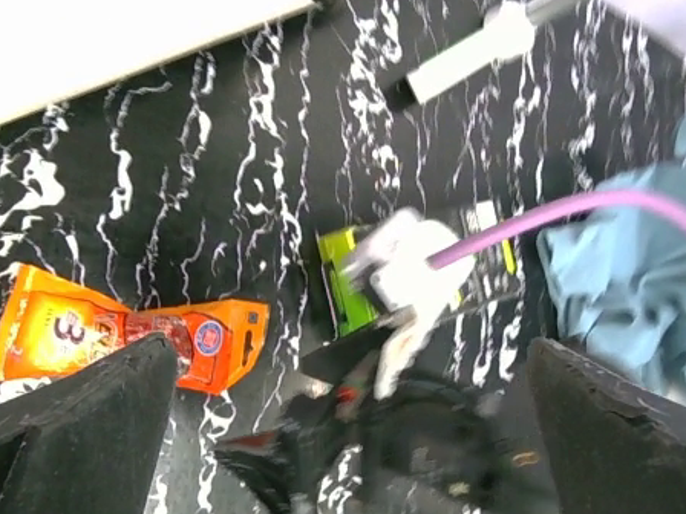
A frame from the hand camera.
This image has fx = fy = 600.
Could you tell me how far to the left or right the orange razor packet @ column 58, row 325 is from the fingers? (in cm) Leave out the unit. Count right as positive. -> -19.0
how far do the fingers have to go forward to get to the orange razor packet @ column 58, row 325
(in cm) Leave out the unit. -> 13.3
